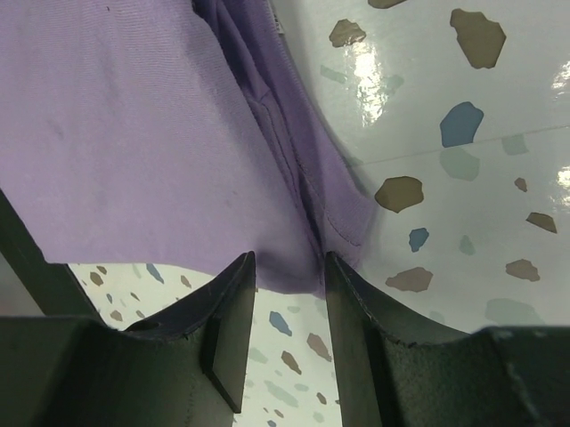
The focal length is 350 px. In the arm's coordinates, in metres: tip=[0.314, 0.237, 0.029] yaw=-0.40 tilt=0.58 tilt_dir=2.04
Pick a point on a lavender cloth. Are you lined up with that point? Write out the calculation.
Lavender cloth: pixel (139, 159)
Where the gripper would land: (300, 247)
Gap right in the picture ~ -0.084 m
Gap up in the picture ~ 0.030 m
Picture right, in the arm's axes = (cos(yaw), sin(yaw)) = (cos(-0.40), sin(-0.40)) = (0.921, -0.389)
Picture up, in the arm's axes = (-sin(yaw), cos(yaw)) = (0.389, 0.921)
Move = gap right * picture right + gap up * picture up = -0.084 * (0.921, -0.389) + 0.030 * (0.389, 0.921) = (-0.066, 0.060) m
Goal = tip + move = (0.314, 0.237) + (-0.066, 0.060) = (0.248, 0.297) m
Distance to move = sqrt((-0.066)**2 + 0.060**2) = 0.089 m
Lined up (within 0.02 m)? 0.089 >= 0.02, so no
